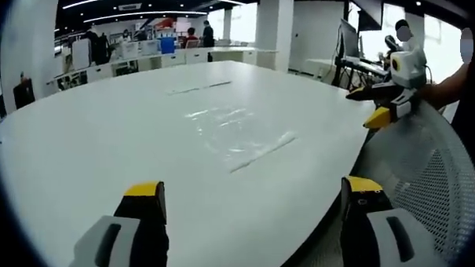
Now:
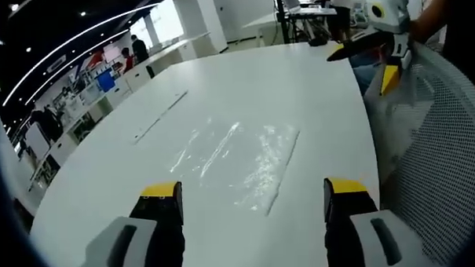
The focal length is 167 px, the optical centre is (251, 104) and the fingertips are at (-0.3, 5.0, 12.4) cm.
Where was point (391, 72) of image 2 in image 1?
[380, 112]
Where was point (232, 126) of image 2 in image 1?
[247, 113]
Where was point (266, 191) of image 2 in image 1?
[240, 159]
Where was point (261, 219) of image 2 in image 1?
[225, 172]
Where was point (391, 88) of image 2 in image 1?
[379, 126]
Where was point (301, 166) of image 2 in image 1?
[279, 157]
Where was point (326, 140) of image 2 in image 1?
[312, 151]
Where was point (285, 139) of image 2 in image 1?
[281, 136]
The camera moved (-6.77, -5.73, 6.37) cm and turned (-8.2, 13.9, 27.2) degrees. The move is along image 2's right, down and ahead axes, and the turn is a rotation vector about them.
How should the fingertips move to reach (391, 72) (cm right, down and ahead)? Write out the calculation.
Match in image 1: (380, 112)
Lens distortion: too large to triangulate
Depth ≈ 16.5 cm
Right of the camera ≈ 19.4 cm
Down from the camera ≈ -4.4 cm
From the fingertips = (right, down, depth) - fingertips = (19.4, -4.4, 16.5) - (-0.3, 5.0, 12.4) = (19.7, -9.4, 4.1) cm
Between the fingers? no
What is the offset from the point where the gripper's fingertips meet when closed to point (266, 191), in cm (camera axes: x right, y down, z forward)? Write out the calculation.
Match in image 1: (240, 159)
Lens distortion: too large to triangulate
Depth ≈ 21.5 cm
Right of the camera ≈ 2.2 cm
Down from the camera ≈ 12.5 cm
From the fingertips = (right, down, depth) - fingertips = (2.2, 12.5, 21.5) - (-0.3, 5.0, 12.4) = (2.5, 7.5, 9.1) cm
Between the fingers? no
